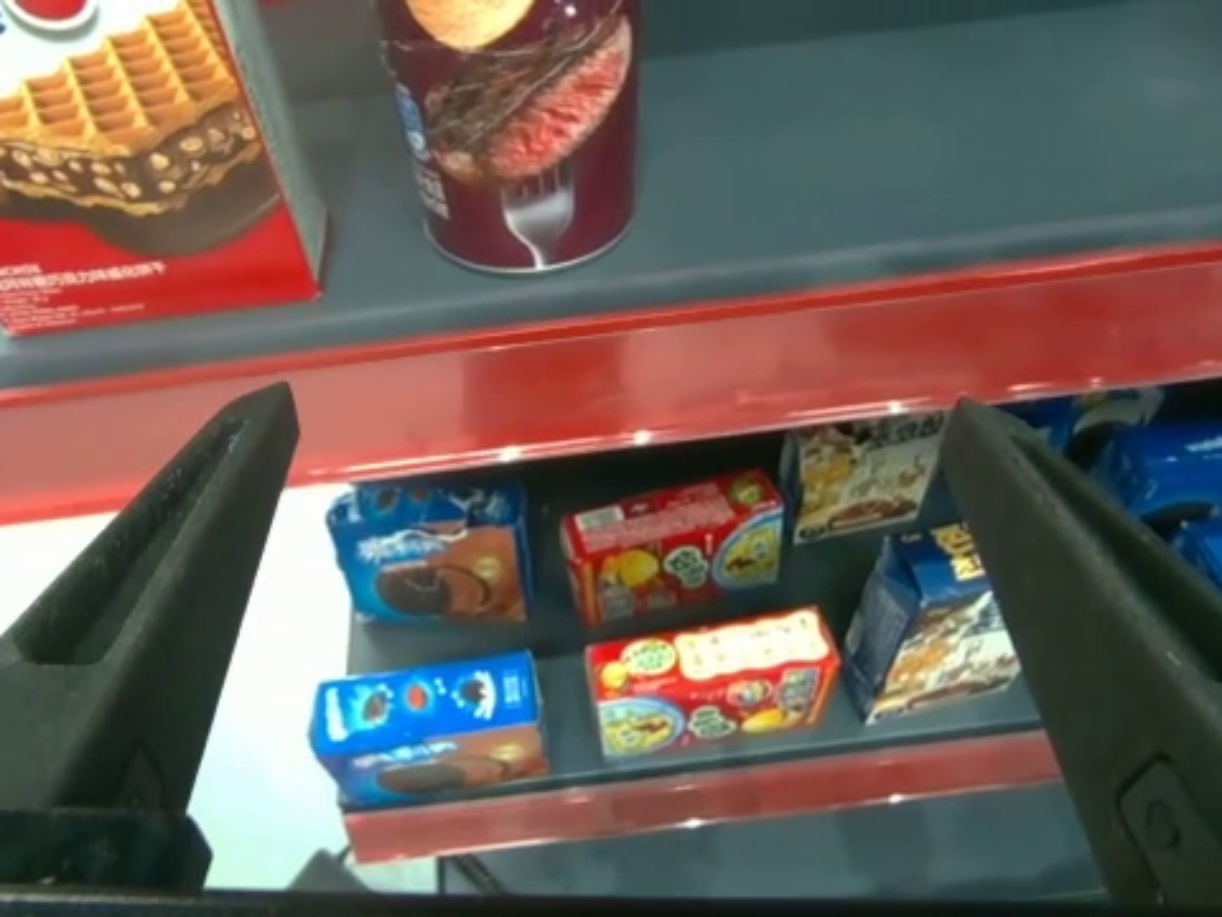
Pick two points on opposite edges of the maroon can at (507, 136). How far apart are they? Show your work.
Actual span ≈ 5.9 cm
Endpoints: (406, 136), (635, 136)
Apparent span = 635 - 406 = 229 px
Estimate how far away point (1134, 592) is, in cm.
8.8
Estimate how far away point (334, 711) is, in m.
0.47
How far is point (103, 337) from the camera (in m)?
0.23
